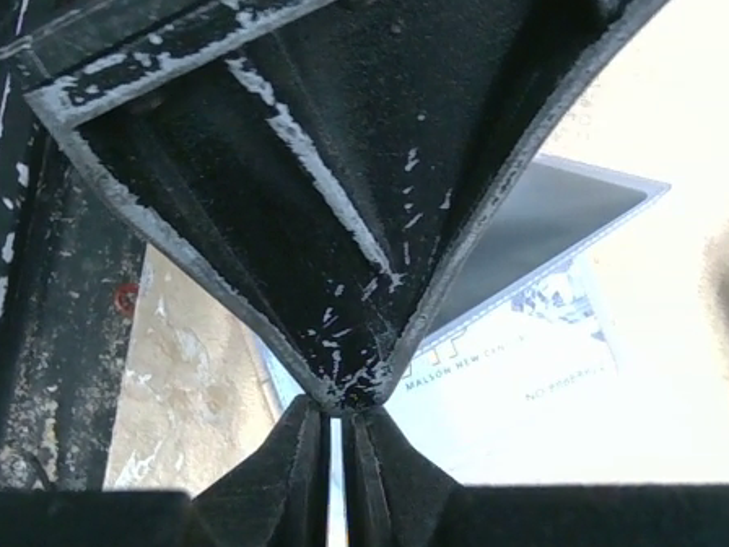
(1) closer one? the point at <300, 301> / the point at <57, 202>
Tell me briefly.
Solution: The closer one is the point at <300, 301>.
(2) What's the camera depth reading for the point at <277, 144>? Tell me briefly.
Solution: I'd estimate 9.4 centimeters.
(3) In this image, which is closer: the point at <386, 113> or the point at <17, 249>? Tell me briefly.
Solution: Closer: the point at <386, 113>
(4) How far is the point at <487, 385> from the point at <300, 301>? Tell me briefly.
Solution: About 11.6 centimeters.
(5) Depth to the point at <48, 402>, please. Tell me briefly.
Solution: It's roughly 21.4 centimeters from the lens.
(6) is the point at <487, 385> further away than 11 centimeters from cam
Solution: Yep
